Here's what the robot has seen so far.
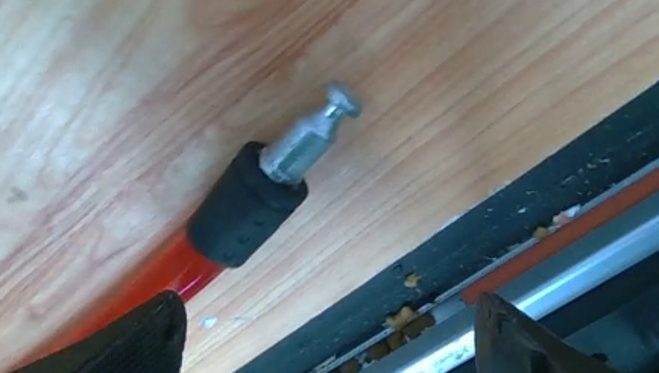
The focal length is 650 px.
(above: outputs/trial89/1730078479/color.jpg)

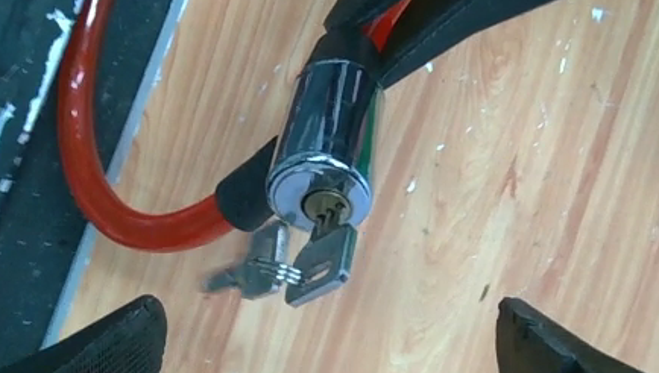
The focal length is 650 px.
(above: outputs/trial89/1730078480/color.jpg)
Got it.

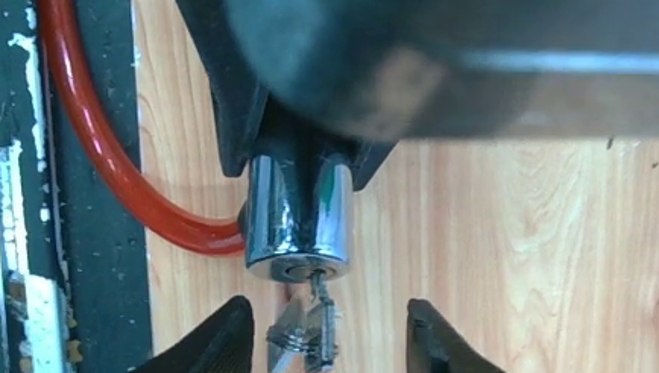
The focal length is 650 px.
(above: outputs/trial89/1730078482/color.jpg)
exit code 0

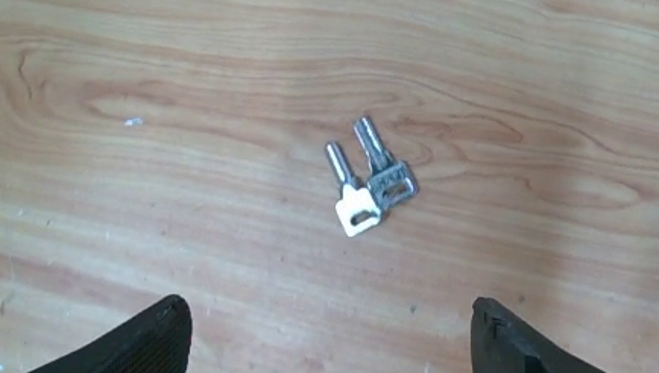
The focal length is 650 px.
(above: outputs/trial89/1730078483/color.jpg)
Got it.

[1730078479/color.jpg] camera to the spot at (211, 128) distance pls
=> 0.148 m
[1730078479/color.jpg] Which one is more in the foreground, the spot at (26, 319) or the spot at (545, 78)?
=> The spot at (545, 78)
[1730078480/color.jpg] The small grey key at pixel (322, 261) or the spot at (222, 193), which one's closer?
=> The small grey key at pixel (322, 261)
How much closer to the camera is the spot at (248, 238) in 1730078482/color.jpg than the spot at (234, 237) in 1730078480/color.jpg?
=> 0.136 m
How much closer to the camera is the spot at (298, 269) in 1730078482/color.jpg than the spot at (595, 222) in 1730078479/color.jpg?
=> 0.033 m
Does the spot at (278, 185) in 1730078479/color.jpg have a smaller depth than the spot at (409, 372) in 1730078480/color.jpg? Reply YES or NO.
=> YES
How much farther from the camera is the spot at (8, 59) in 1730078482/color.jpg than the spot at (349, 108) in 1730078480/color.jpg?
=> 0.082 m
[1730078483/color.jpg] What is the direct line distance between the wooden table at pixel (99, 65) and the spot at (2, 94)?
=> 0.059 m
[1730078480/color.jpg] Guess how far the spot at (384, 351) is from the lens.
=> 0.333 m
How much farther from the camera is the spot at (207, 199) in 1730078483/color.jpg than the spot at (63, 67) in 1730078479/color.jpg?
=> 0.168 m
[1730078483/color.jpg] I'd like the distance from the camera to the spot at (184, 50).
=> 0.311 m
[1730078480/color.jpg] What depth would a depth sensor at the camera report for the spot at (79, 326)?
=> 0.255 m
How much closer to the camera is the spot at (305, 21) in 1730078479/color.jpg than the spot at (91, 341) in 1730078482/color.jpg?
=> 0.143 m
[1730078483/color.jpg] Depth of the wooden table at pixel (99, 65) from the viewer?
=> 0.325 m
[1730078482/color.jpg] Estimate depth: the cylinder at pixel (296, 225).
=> 0.144 m
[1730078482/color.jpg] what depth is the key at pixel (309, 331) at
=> 0.147 m
